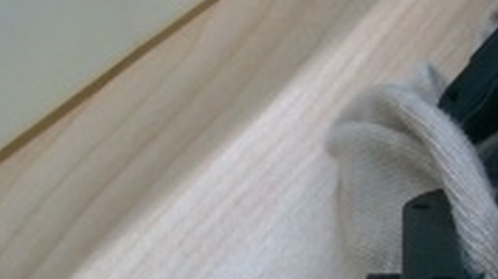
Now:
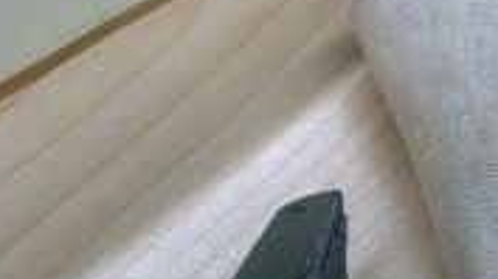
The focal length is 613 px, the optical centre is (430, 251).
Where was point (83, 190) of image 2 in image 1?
[137, 158]
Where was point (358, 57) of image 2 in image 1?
[319, 49]
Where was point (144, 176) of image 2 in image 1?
[178, 145]
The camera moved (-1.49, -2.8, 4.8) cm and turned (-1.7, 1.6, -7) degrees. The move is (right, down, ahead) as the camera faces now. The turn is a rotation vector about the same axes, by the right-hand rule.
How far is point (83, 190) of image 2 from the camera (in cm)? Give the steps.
In image 1: (137, 158)
Lens distortion: small
Without the rotation = (137, 158) rotated by (1.7, -1.6, 7) degrees = (129, 101)
Disparity in y = 101 - 190 = -89 px
Pixels from centre = 101 - 251 = -150 px
Depth = (focal length * move down - pixels from centre * move ahead) / disparity = (613 * (-2.8) - (-150) * 4.8) / (-89) = (-1716.4 - (-720)) / (-89) = -996.4 / (-89) = 11.2 cm
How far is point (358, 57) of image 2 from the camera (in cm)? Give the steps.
In image 1: (319, 49)
Lens distortion: small
Without the rotation = (319, 49) rotated by (1.7, -1.6, 7) degrees = (327, 14)
Disparity in y = 14 - 57 = -43 px
Pixels from centre = 14 - 251 = -237 px
Depth = (focal length * move down - pixels from centre * move ahead) / disparity = (613 * (-2.8) - (-237) * 4.8) / (-43) = (-1716.4 - (-1137.6)) / (-43) = -578.8 / (-43) = 13.5 cm
